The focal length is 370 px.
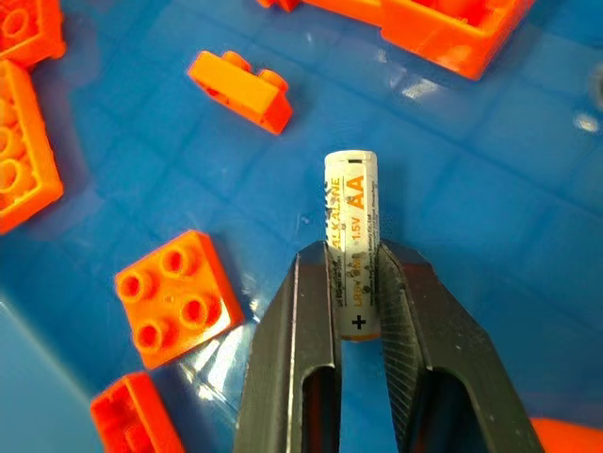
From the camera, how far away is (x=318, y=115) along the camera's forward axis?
0.124m

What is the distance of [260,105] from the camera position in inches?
4.41

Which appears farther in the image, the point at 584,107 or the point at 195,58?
the point at 195,58

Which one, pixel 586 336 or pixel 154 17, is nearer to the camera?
pixel 586 336

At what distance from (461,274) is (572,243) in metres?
0.029

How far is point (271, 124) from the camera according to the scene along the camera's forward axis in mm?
119

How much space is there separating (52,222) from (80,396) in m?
0.066

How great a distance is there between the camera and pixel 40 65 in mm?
163

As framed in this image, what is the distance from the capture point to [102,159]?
144 millimetres

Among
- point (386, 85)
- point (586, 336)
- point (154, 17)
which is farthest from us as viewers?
point (154, 17)

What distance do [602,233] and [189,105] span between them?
136 mm

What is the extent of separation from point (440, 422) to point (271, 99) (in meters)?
0.092

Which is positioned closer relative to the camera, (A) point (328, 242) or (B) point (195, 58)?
(A) point (328, 242)

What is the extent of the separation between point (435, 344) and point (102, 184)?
0.131 meters

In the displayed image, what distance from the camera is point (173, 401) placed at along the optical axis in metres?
0.117

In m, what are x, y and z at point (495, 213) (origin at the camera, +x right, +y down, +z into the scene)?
(0.056, -0.004, 0.104)

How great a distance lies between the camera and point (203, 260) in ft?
0.372

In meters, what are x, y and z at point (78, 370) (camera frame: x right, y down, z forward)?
(-0.076, 0.050, 0.127)

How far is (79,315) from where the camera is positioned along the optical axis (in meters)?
0.132

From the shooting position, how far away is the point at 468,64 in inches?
4.24

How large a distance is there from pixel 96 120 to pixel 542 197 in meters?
0.160

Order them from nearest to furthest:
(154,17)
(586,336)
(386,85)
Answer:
(586,336), (386,85), (154,17)

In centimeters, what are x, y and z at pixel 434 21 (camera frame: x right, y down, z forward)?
(3.8, -5.6, 10.1)
